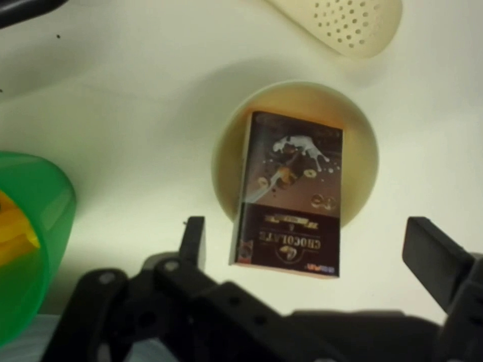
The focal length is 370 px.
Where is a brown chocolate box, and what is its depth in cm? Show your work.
Position in the image: (287, 222)
Opposite edges: (284, 269), (303, 120)
Size in pixels = sqrt((303 - 284)^2 + (269 - 120)^2) = 150 px
True size: about 6.6 cm
Depth = focal length * true size / size in pixels = 370 * 6.6 / 150 = 16.3 cm
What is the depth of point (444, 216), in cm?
23.5
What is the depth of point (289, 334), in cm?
7.8
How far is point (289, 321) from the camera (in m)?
0.088
